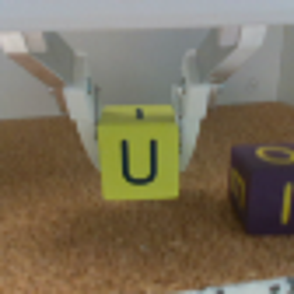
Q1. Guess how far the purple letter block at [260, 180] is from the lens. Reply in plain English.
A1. The purple letter block at [260, 180] sits about 16.7 cm away.

